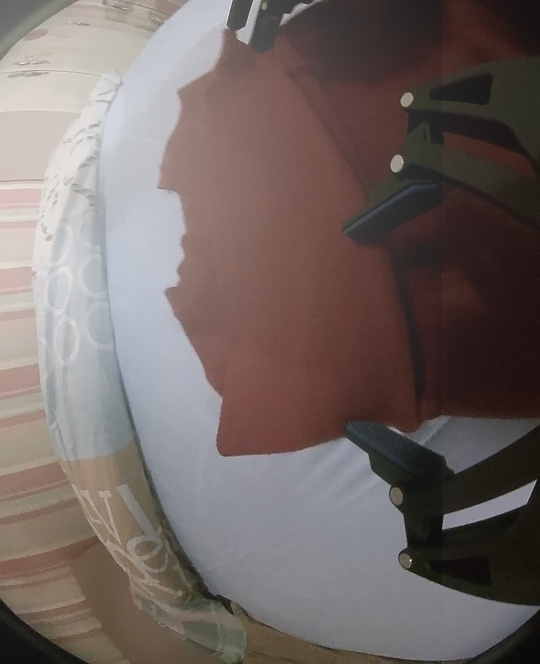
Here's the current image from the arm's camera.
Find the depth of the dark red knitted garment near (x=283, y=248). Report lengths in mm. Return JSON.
{"result_mm": 152}

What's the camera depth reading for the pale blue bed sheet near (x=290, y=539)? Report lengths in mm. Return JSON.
{"result_mm": 213}

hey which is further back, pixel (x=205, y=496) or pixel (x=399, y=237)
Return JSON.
{"result": "pixel (x=205, y=496)"}

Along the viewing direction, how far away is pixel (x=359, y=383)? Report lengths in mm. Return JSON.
{"result_mm": 125}

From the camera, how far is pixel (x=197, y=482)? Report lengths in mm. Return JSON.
{"result_mm": 310}

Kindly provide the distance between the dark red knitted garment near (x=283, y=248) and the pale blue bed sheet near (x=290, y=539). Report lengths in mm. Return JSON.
{"result_mm": 287}

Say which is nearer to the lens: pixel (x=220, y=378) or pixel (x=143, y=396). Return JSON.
{"result": "pixel (x=220, y=378)"}

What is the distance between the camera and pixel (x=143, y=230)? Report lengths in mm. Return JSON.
{"result_mm": 308}

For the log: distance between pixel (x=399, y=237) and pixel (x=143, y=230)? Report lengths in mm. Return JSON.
{"result_mm": 327}

